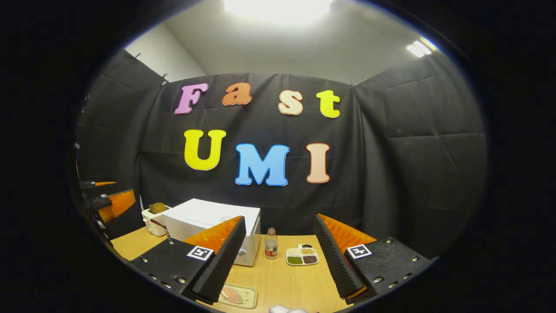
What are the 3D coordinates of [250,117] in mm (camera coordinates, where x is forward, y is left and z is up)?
(921, 195, 332)

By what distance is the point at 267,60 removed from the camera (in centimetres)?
186.0

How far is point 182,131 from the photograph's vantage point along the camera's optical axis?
0.854m

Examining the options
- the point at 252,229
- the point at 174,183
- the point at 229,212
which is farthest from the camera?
the point at 174,183

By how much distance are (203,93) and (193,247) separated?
1218mm

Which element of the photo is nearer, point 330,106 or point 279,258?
point 279,258

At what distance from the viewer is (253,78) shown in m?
0.944

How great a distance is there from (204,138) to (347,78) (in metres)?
2.724

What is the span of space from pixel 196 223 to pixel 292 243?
53.6cm

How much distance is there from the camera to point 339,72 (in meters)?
1.926

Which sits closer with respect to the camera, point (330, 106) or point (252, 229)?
point (252, 229)

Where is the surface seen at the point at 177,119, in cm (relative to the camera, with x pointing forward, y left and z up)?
(84.2, 79.6, 35.8)

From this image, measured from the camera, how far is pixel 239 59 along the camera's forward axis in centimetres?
179.7

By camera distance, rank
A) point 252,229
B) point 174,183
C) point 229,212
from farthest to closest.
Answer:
1. point 174,183
2. point 229,212
3. point 252,229

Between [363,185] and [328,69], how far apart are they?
234.2cm

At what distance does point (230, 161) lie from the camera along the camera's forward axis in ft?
2.938

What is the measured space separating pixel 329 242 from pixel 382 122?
0.910 meters

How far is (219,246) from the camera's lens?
8.0 cm

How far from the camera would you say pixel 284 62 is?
74.88 inches

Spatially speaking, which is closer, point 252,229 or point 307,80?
point 252,229

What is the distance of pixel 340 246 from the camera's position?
8.0 centimetres

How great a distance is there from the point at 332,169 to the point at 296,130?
0.393 meters

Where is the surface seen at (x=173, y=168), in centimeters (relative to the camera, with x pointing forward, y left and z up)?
(82.3, 78.4, -7.1)
